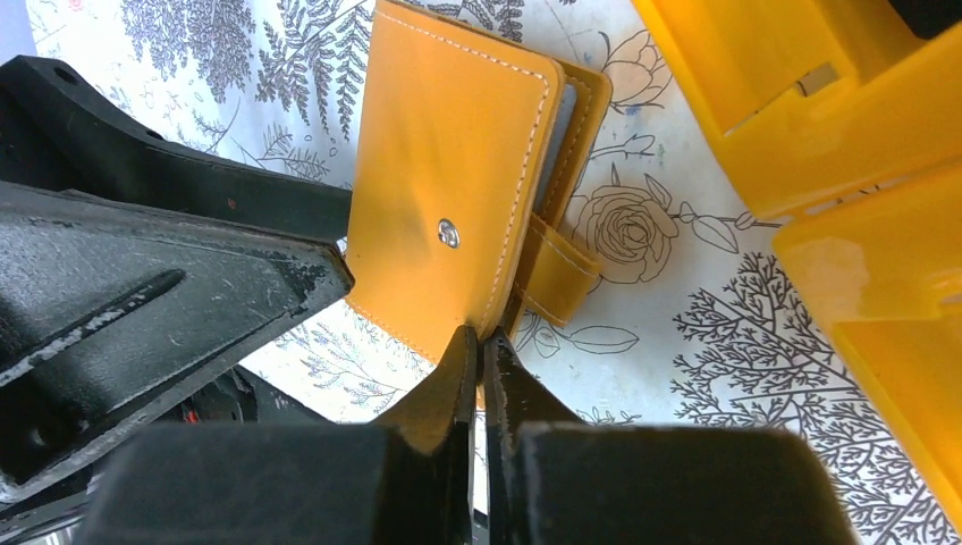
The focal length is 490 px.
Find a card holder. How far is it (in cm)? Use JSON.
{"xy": [455, 252], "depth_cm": 13.6}
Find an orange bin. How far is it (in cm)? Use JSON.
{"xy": [823, 93], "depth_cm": 5.6}
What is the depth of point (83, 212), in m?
0.10
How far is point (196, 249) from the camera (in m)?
0.11
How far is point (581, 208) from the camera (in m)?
0.13
